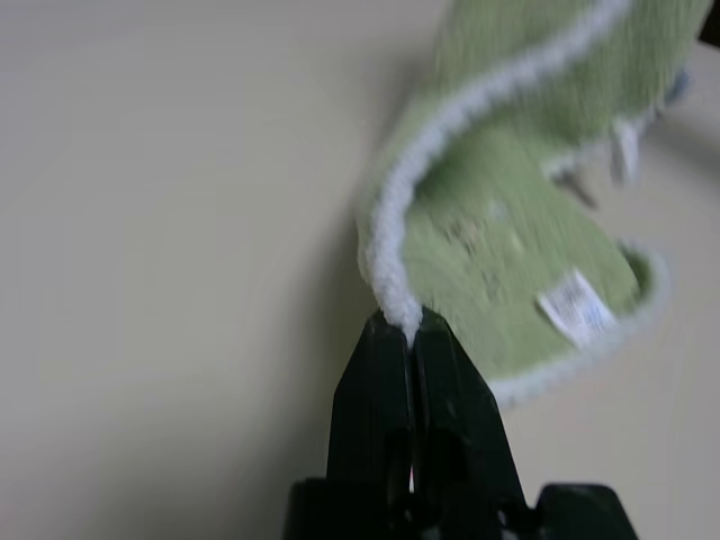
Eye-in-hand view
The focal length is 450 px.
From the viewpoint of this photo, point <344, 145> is 30 cm away.
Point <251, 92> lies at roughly 34 cm from the camera.
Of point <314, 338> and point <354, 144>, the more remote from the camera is point <354, 144>.
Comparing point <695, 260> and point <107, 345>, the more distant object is point <695, 260>.
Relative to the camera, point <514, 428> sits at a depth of 19 cm.
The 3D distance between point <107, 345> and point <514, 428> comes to 17 cm.
